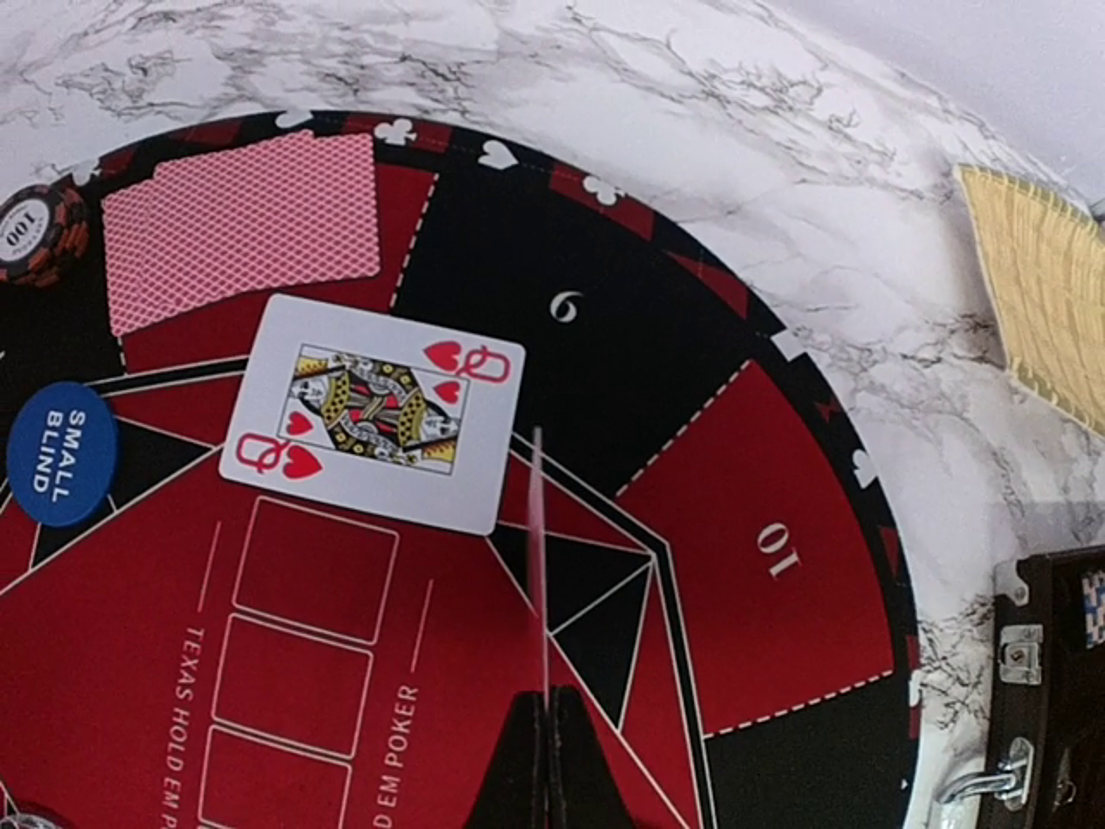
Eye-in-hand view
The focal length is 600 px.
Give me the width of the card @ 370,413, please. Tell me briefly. Edge to edge, the card @ 370,413 spans 6.2 centimeters.
